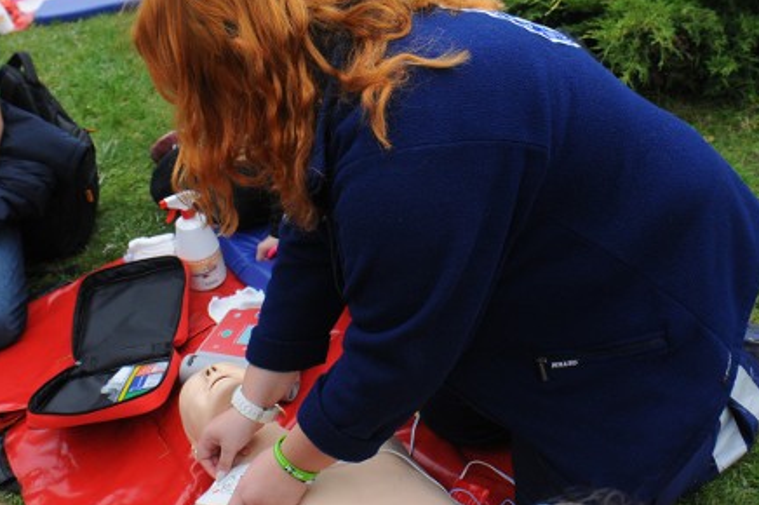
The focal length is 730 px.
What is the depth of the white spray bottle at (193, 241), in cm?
256.6
